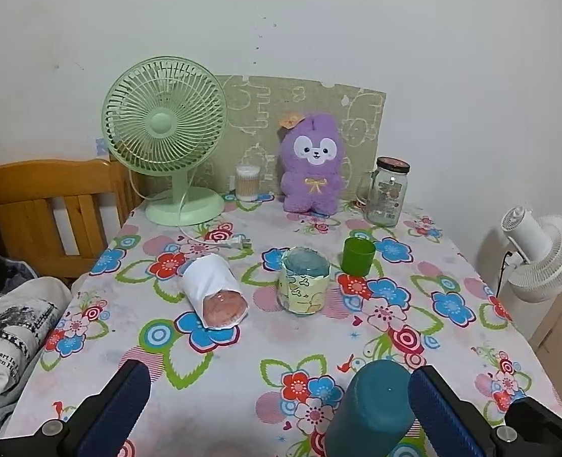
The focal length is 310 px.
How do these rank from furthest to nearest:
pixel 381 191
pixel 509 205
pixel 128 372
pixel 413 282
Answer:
1. pixel 509 205
2. pixel 381 191
3. pixel 413 282
4. pixel 128 372

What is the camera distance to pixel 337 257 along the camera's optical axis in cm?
52.9

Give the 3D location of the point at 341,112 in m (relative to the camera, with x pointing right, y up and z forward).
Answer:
(0.138, 0.271, 0.678)

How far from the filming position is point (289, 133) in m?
0.654

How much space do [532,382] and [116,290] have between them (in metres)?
0.624

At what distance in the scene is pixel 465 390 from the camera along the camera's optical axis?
289 millimetres

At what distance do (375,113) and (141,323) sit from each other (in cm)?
65.0

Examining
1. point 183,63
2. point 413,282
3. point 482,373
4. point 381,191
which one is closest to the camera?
point 482,373

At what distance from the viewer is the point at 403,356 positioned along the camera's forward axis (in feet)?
1.113

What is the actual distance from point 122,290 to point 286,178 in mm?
402

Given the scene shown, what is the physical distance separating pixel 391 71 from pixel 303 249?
0.515 meters

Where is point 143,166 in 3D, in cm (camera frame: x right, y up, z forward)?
(-24.1, 11.6, 50.6)

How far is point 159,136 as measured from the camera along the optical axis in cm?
46.4

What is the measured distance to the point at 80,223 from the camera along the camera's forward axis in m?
0.714

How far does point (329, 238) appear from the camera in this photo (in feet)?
1.916

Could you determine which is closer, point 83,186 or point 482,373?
point 482,373

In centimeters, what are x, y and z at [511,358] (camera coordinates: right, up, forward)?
(33.9, -17.4, 33.0)

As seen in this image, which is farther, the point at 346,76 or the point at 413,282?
the point at 346,76

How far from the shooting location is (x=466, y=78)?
2.073 feet

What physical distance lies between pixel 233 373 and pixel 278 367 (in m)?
0.051

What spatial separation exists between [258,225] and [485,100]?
694mm

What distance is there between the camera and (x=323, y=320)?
1.276ft
